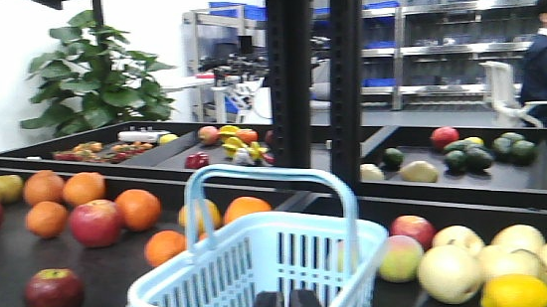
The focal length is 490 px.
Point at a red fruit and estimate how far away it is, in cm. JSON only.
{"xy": [442, 135], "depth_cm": 158.7}
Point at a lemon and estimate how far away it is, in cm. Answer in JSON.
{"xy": [513, 298], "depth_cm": 63.1}
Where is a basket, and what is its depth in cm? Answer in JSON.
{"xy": [195, 299], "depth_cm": 55.0}
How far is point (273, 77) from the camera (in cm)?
100.9
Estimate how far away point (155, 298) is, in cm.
48.3
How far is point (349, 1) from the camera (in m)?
0.910
